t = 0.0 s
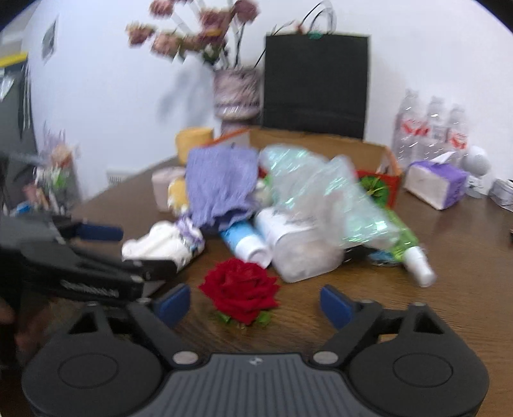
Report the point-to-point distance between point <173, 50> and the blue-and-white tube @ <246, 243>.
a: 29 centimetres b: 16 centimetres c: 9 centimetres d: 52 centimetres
d

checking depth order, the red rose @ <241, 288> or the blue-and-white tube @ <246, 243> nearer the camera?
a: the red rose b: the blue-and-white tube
a

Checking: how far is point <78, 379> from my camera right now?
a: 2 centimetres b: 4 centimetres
b

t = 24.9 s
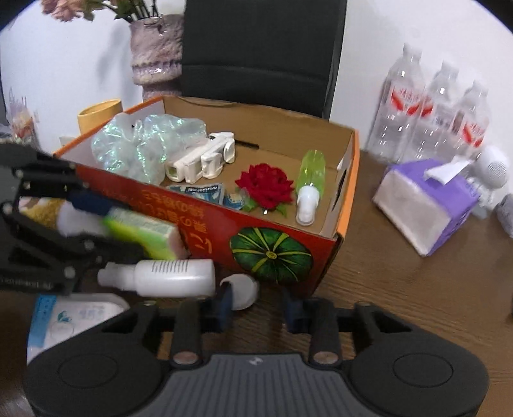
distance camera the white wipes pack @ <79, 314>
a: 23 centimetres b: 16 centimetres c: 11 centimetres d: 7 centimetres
c

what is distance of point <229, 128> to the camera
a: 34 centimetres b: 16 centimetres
a

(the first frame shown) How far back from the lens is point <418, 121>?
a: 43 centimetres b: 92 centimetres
a

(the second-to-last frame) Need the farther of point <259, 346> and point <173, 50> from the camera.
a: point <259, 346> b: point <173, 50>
b

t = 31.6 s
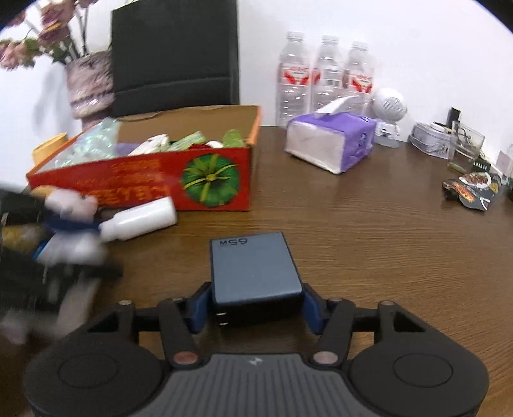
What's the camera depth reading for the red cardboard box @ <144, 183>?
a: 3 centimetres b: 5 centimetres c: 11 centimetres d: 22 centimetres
d

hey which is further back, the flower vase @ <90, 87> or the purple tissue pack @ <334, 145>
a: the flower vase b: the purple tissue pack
a

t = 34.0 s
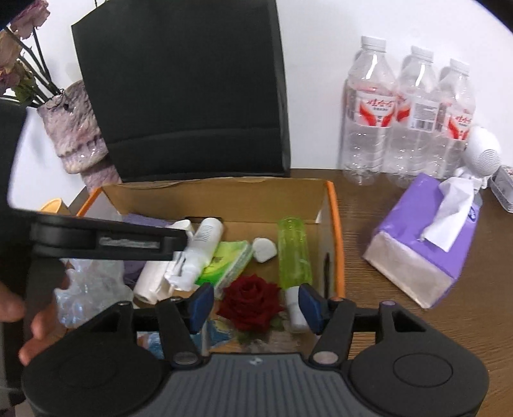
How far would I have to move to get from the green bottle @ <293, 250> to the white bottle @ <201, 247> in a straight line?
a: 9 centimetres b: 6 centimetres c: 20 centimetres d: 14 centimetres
a

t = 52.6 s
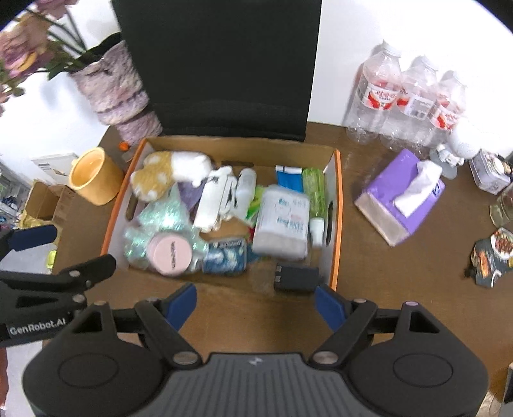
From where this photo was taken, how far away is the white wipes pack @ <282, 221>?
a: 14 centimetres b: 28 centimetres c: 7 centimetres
b

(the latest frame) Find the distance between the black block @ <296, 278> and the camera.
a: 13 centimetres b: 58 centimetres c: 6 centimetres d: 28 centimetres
d

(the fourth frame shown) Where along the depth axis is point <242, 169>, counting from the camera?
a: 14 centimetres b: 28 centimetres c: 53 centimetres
b

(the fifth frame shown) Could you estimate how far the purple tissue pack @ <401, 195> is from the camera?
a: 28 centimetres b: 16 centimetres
a

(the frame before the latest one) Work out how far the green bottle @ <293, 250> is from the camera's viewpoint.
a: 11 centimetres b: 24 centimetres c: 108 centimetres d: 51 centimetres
b

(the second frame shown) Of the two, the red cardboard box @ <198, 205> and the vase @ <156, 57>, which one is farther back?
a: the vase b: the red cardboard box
a

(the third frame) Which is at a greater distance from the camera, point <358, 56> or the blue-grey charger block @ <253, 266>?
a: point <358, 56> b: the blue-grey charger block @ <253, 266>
a

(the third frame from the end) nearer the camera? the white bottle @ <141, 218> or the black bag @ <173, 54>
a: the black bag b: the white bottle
b

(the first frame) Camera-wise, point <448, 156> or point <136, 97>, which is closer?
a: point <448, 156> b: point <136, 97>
a

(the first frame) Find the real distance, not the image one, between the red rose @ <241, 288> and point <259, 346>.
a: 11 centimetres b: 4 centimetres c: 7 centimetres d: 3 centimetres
b

